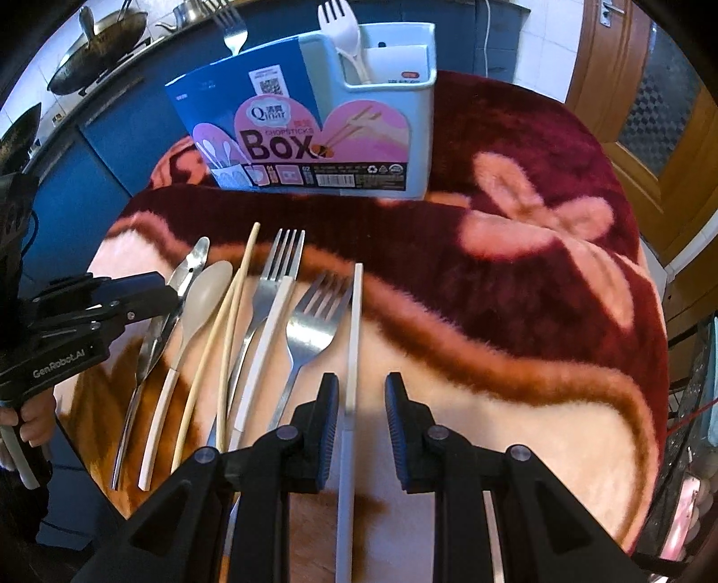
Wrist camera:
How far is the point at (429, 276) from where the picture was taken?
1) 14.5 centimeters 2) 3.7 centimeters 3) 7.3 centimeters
1)
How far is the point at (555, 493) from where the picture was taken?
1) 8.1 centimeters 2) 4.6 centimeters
2)
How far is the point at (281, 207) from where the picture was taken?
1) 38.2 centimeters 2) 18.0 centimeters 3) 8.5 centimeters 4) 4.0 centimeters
2)
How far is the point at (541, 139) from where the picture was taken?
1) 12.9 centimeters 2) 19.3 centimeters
2)
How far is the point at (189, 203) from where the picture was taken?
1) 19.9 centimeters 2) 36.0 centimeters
1)
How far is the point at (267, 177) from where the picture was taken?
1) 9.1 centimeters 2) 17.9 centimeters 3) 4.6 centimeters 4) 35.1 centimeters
2)
